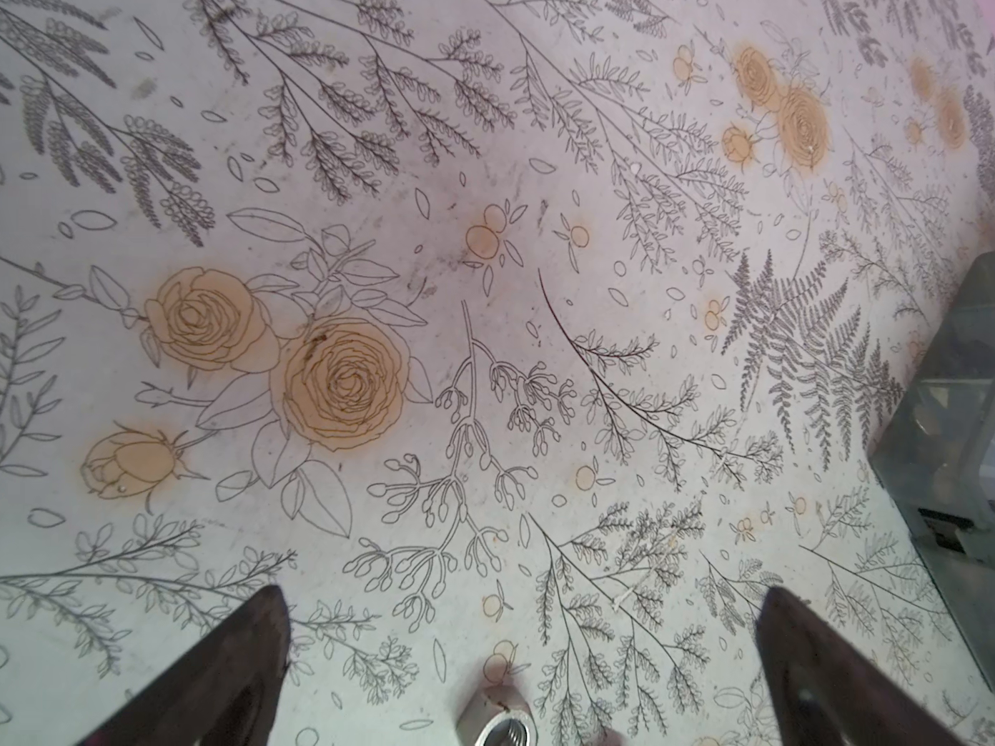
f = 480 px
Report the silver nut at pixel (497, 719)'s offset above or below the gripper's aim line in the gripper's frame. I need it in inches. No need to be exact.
down 3 inches
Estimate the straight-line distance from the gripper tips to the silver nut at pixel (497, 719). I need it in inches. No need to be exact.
approximately 4 inches
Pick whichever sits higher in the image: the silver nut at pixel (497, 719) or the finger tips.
the finger tips
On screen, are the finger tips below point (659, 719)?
no
